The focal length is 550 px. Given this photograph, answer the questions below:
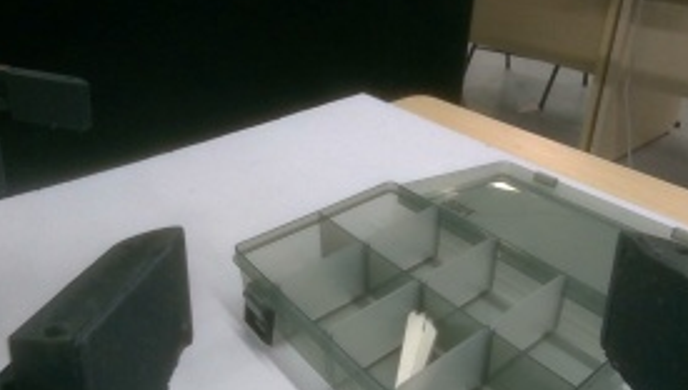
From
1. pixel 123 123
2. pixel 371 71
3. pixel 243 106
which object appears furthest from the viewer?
pixel 371 71

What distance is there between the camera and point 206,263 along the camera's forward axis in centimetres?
38.6

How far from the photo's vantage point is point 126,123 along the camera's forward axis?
89.9cm

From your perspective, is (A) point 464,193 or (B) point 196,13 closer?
(A) point 464,193

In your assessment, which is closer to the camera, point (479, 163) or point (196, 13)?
point (479, 163)

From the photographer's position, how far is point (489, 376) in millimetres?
274

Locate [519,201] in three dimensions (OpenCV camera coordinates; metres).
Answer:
(0.139, 0.005, 0.432)

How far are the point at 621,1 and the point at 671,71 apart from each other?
0.797ft

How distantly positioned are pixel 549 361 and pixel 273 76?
0.869 metres

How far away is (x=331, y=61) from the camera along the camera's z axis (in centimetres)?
114.8

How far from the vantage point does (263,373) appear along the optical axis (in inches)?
11.58

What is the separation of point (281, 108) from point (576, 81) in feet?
6.619

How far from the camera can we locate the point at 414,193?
37.7 cm

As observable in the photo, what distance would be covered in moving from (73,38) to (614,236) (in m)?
0.754

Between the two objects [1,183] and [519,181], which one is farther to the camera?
[519,181]

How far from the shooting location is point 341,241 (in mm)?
348

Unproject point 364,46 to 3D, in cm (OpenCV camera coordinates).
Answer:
(4.4, -32.3, 120.0)

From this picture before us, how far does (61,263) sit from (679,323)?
408 mm

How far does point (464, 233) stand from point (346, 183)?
0.153 m

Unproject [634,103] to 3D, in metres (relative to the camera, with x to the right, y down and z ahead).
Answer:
(0.939, -0.295, 1.763)

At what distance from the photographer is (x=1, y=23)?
0.727 metres

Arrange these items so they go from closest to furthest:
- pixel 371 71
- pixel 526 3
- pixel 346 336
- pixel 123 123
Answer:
pixel 346 336, pixel 123 123, pixel 371 71, pixel 526 3

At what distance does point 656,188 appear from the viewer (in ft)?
1.605
